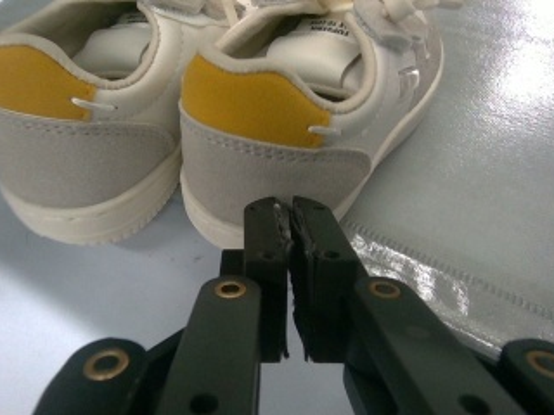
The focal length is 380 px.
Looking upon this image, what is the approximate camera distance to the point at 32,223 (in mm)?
124

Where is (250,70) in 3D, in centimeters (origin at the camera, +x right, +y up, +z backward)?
(-0.6, 2.9, -8.0)

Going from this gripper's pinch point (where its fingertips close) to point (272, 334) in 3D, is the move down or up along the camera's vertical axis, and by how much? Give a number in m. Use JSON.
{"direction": "down", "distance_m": 0.018}

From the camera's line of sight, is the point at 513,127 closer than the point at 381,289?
No

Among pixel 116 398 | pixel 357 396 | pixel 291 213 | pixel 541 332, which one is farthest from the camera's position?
pixel 541 332

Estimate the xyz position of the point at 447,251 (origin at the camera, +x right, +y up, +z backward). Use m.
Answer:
(0.065, -0.017, -0.149)

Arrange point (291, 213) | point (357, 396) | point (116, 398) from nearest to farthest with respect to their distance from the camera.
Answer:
point (116, 398) → point (357, 396) → point (291, 213)

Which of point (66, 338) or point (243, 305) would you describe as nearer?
point (243, 305)

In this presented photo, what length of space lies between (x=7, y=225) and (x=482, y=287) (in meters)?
0.196

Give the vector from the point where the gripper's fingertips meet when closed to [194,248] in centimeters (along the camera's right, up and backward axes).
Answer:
(-3.5, -1.0, -4.0)

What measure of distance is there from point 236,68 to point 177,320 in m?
0.096

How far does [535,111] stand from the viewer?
0.607 ft

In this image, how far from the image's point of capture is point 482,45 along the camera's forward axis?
21.0 cm

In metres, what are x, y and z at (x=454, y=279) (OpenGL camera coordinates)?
(0.065, -0.027, -0.143)

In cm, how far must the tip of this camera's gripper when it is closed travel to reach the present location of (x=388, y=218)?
6.3

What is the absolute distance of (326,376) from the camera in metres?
0.128

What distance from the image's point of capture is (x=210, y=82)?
8.3cm

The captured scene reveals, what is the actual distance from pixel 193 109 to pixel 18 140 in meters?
0.059

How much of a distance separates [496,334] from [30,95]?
164 millimetres

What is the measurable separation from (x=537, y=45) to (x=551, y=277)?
5.30 inches

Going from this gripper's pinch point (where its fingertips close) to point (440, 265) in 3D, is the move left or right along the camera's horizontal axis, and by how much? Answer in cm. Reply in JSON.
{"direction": "right", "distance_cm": 6.0}

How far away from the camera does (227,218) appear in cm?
10.4

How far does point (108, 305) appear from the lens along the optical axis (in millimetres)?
141

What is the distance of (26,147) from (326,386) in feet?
0.397

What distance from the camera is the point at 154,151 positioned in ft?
0.410

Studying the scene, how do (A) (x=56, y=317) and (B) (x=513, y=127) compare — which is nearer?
(A) (x=56, y=317)

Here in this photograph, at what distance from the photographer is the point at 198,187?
10.3 cm
